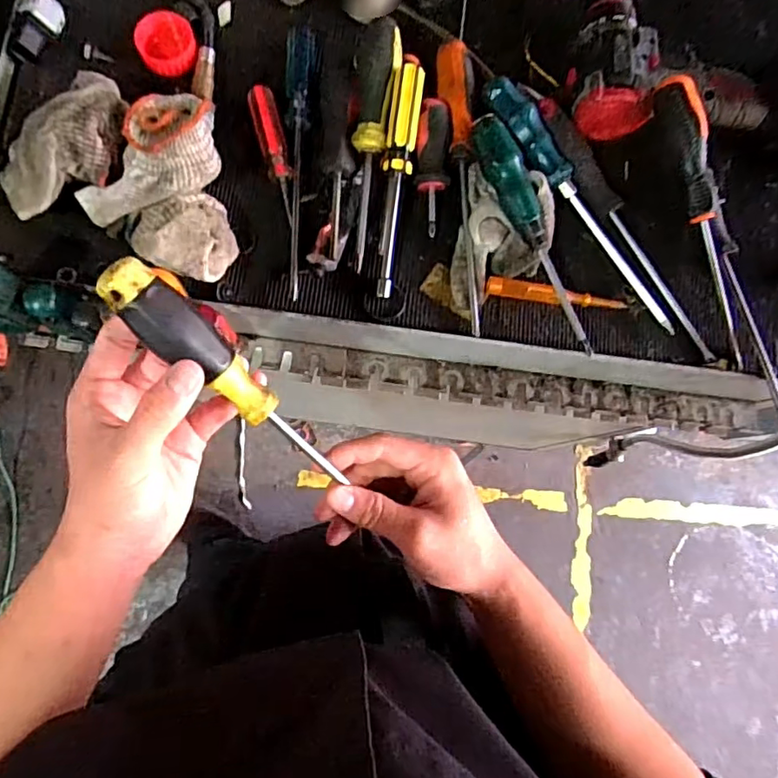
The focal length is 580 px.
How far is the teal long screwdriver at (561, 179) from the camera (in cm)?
46.2
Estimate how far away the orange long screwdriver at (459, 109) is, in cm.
46.8
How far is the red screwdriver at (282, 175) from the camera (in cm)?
46.8
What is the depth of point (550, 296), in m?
0.454
